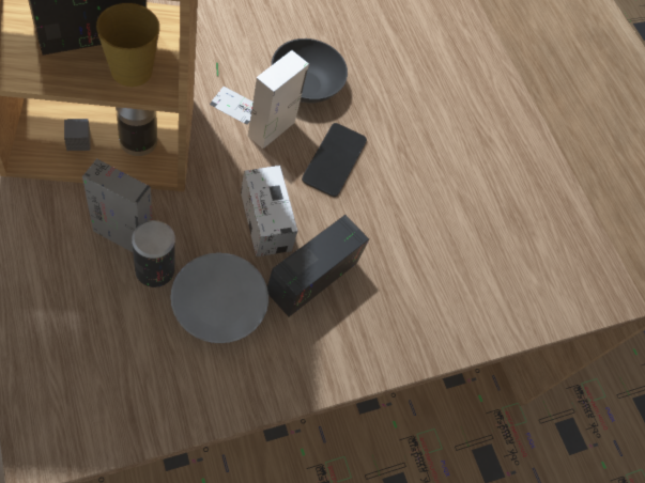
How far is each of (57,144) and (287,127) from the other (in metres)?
0.426

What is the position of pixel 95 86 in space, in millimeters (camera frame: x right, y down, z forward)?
(-343, -235, 1106)

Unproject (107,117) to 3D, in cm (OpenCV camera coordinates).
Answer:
(-39.9, -23.1, 136.0)

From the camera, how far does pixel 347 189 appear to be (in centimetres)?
139.5

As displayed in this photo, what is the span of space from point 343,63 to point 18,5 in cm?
61.2

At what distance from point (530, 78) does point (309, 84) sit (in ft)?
1.549

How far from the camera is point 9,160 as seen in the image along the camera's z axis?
128.3 cm

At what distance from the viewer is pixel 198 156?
137.1 centimetres

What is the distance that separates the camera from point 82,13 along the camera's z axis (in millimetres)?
1071

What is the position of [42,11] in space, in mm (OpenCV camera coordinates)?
(-400, -329, 1038)

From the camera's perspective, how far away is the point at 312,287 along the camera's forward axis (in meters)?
1.216

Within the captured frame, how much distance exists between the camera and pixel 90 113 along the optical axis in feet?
4.451

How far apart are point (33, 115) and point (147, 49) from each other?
0.404m

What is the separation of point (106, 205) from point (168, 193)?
18.3 centimetres

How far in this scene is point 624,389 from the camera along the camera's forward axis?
198.8cm

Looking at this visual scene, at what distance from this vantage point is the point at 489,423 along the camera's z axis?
1879 mm

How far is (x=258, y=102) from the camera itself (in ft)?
4.282
